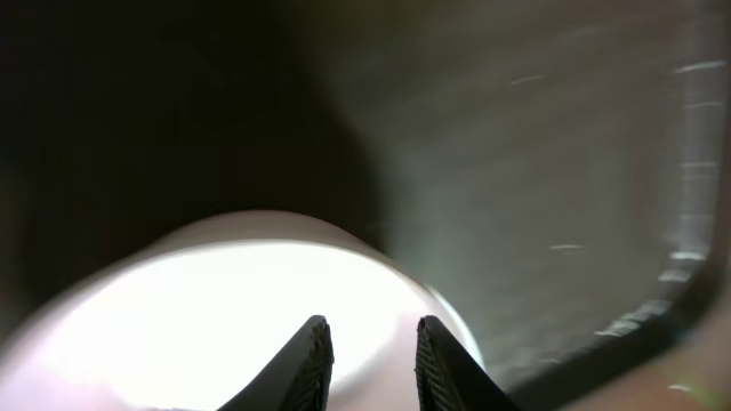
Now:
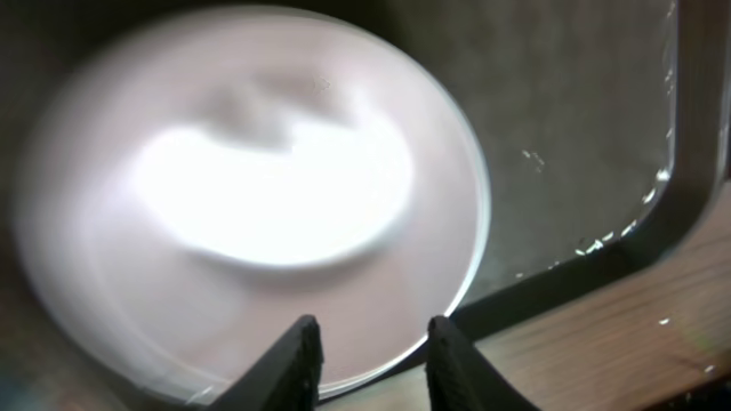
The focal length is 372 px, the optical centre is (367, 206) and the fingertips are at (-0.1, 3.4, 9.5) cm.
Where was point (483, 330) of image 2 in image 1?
out of view
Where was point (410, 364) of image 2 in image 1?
out of view
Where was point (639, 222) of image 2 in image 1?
[658, 299]
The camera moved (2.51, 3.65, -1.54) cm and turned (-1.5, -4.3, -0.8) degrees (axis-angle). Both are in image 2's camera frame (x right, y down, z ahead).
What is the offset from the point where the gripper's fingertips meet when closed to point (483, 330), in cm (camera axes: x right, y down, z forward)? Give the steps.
Match in image 1: out of view, so can't triangulate
Depth by eye ≈ 18.6 cm
Right of the camera = (x − centre x) × depth / focal length = (483 − 367) × 18.6 / 372 = 5.8 cm
Down from the camera = (y − centre y) × depth / focal length = (330 − 206) × 18.6 / 372 = 6.2 cm
From the fingertips = (right, down, depth) − fingertips = (5.8, 6.2, 18.6) − (-0.1, 3.4, 9.5) = (5.9, 2.8, 9.1) cm
Is that point where the fingertips would close? no
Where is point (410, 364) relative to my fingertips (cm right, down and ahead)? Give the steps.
Match in image 1: out of view, so can't triangulate
Depth by eye ≈ 18.9 cm
Right of the camera = (x − centre x) × depth / focal length = (410 − 367) × 18.9 / 372 = 2.2 cm
Down from the camera = (y − centre y) × depth / focal length = (364 − 206) × 18.9 / 372 = 8.0 cm
From the fingertips = (right, down, depth) − fingertips = (2.2, 8.0, 18.9) − (-0.1, 3.4, 9.5) = (2.3, 4.6, 9.4) cm
Is that point where the fingertips would close? no
